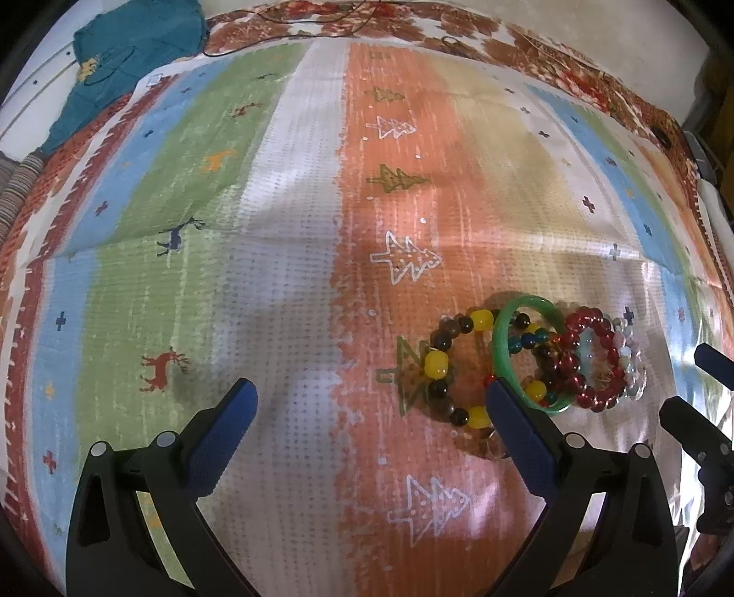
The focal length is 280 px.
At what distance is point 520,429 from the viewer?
7.6cm

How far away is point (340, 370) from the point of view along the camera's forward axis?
130mm

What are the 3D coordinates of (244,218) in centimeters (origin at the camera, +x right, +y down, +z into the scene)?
(-7.9, -5.2, 15.6)

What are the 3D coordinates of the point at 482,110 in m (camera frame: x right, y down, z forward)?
(0.123, -0.214, 0.244)

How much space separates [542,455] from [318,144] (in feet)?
0.75

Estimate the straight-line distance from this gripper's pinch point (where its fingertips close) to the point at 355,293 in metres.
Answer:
0.04

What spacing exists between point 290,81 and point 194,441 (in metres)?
0.33

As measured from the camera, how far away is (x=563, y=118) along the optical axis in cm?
28.8

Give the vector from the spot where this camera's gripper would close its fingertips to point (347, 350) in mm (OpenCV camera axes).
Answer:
(-12, -12, 4)

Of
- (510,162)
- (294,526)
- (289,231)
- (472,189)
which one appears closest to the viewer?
(294,526)

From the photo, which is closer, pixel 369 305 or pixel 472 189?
pixel 369 305

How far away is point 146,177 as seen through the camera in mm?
170

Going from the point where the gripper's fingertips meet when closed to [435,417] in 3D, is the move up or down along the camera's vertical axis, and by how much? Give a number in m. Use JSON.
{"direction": "down", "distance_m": 0.020}

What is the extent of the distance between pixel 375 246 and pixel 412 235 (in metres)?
0.02

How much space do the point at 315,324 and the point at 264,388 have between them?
40mm

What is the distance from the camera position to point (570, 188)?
0.671 ft

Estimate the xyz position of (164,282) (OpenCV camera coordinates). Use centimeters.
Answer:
(-12.4, -1.2, 13.5)

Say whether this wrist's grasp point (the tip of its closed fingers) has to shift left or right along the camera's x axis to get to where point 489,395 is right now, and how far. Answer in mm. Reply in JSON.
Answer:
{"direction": "right", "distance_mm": 48}

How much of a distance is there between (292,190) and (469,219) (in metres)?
0.12

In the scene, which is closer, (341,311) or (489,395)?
(489,395)

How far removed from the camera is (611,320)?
0.15 meters

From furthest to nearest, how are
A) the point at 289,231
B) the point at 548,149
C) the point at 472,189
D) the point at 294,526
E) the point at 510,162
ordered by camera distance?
1. the point at 548,149
2. the point at 510,162
3. the point at 472,189
4. the point at 289,231
5. the point at 294,526

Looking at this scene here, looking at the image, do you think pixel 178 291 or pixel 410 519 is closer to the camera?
pixel 410 519

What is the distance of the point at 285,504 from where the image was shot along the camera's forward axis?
0.10 metres

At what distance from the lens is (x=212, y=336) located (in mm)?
127

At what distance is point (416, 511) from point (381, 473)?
0.088 ft

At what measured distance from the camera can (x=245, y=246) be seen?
0.483 feet
